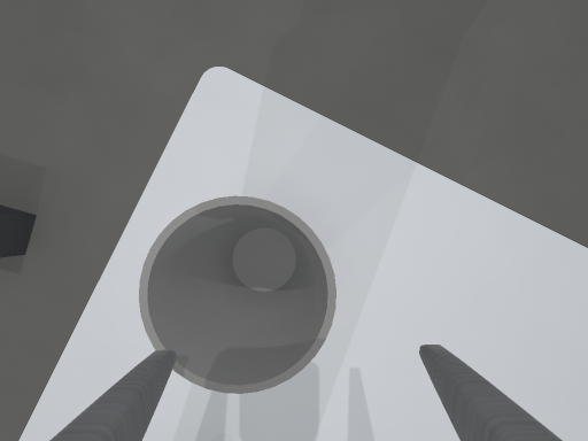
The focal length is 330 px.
The cup seen at [238, 294] has a depth from the camera of 20.0 cm.
Distance from the claw tips to the point at [79, 187] is estimated at 20.1 cm.
Relative to my fingers, the cup seen at [238, 294] is on my left.
For a straight-on approach to the point at [524, 385], shift the end effector 15.6 cm right and 9.5 cm down.
In my own camera frame, to point at the point at [377, 219] I have to go up.
